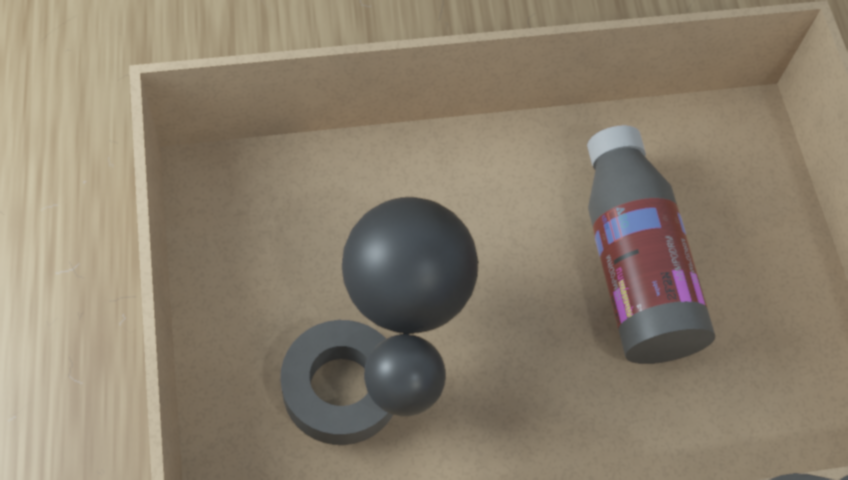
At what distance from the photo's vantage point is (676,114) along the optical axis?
2.222 feet

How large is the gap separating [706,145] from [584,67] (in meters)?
0.09

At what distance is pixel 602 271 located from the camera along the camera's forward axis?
24.69 inches

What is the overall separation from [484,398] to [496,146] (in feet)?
0.50

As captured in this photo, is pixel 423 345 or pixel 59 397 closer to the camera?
pixel 423 345

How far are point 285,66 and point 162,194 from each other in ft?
0.33

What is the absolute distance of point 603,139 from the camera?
2.050 ft

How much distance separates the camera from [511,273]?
24.54 inches

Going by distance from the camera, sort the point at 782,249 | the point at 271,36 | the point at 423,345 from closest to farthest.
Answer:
the point at 423,345 < the point at 782,249 < the point at 271,36

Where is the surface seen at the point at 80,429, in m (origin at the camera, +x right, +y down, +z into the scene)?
(-0.173, 0.095, 0.573)

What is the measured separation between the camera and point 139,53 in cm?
67.8

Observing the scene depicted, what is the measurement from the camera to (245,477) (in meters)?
0.56

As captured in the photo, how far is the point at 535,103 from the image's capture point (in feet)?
2.19

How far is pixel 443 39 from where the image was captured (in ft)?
1.98

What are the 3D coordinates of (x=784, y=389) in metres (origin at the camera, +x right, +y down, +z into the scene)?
(0.191, 0.079, 0.602)

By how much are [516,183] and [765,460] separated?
0.20m

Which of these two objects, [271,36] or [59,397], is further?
[271,36]

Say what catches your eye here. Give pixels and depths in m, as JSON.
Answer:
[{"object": "ball", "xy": [405, 375], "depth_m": 0.532}, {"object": "bottle", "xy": [645, 253], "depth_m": 0.582}]
